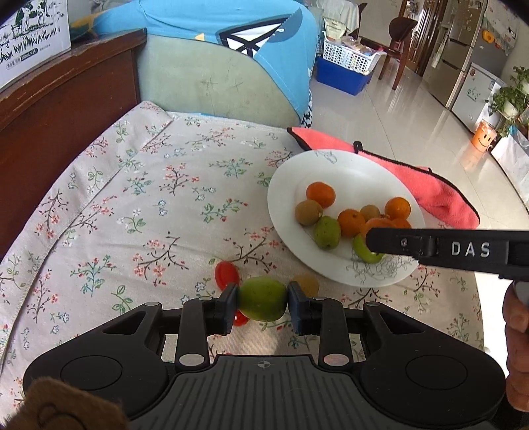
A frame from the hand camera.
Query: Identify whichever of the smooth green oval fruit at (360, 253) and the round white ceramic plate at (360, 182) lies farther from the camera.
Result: For the smooth green oval fruit at (360, 253) versus the round white ceramic plate at (360, 182), the deeper object is the round white ceramic plate.
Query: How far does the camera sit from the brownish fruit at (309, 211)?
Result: The picture puts the brownish fruit at (309, 211) at a depth of 24.8 cm.
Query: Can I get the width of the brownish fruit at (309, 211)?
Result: The physical width of the brownish fruit at (309, 211) comes out to 2.6 cm.
